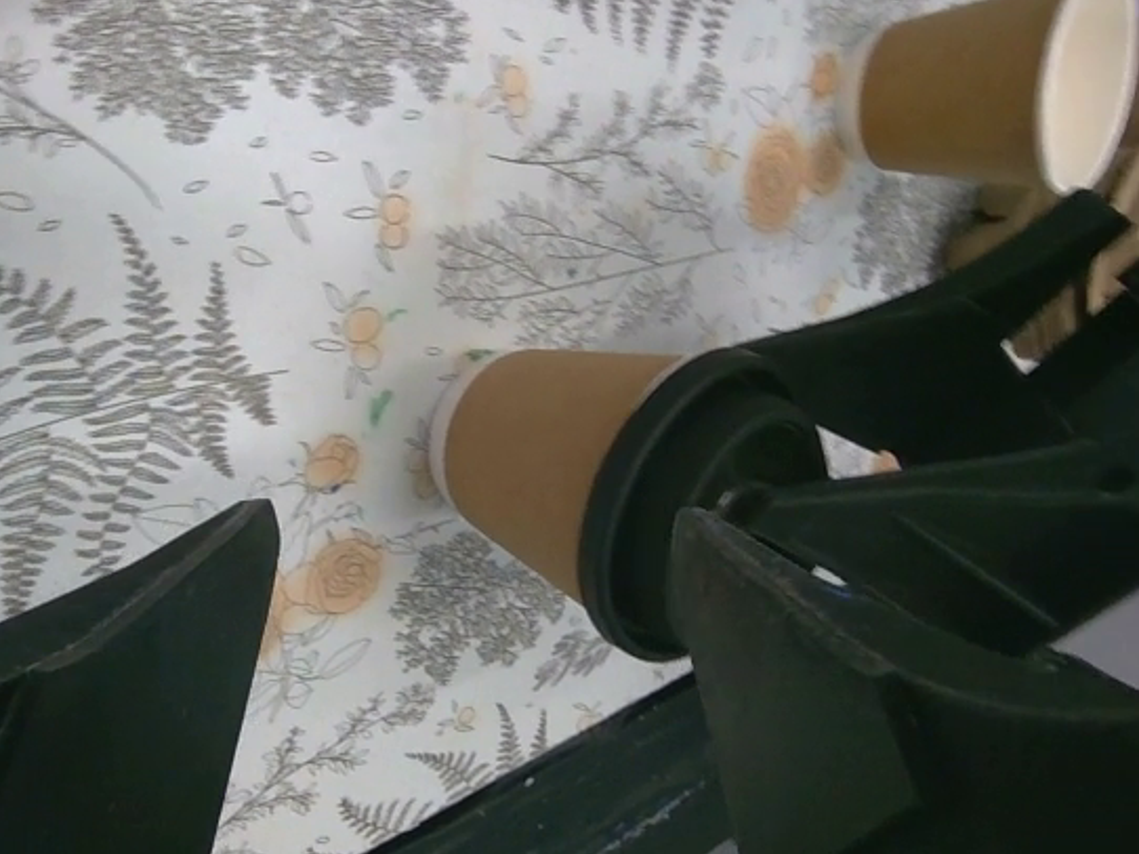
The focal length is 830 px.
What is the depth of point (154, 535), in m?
0.23
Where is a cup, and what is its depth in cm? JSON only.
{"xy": [1003, 89], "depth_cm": 31.5}
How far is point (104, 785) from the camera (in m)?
0.08
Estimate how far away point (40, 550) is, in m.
0.21
